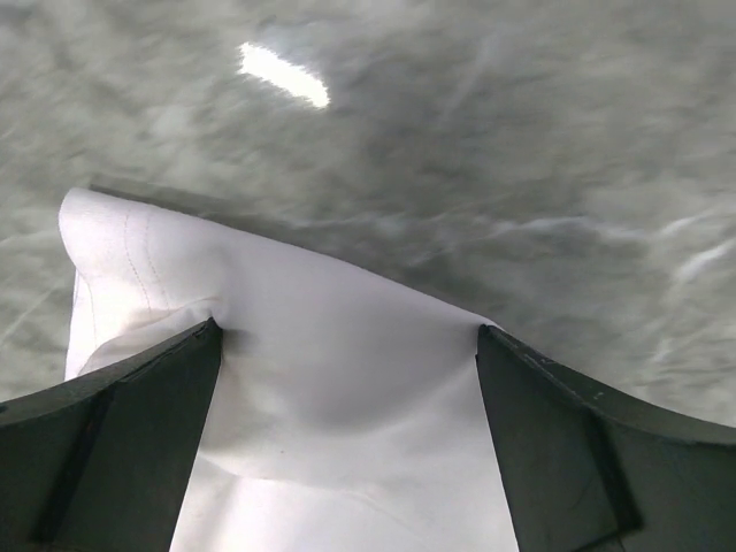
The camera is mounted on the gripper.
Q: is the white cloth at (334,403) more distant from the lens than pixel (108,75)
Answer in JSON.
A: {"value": true}
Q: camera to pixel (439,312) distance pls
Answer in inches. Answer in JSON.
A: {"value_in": 6.0}
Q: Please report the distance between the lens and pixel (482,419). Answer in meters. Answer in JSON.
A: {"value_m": 0.166}
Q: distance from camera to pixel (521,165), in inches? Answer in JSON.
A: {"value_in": 5.3}
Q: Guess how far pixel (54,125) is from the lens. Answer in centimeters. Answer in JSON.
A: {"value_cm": 13.1}
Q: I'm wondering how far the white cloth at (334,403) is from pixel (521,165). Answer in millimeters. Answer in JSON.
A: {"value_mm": 102}
